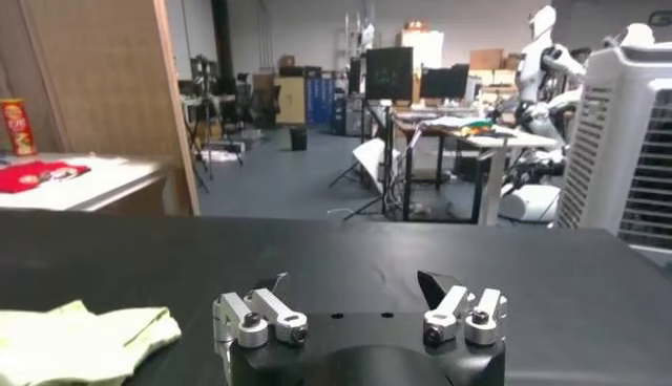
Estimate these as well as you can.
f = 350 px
Is pixel (x=233, y=164) less than 190 centimetres away from where the picture was taken? Reply YES or NO. Answer: NO.
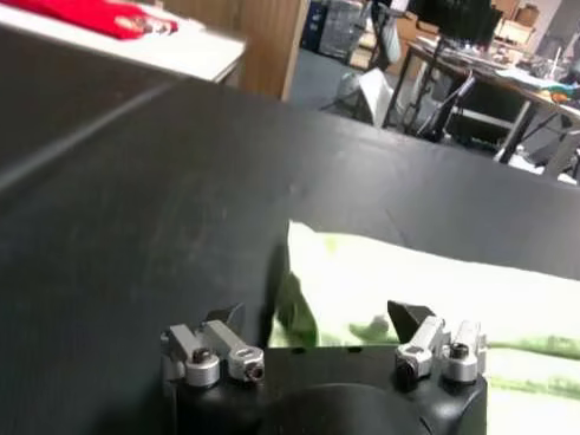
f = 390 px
Is pixel (x=6, y=184) less than 10 centimetres away from where the picture was taken? Reply YES or NO. Answer: NO.
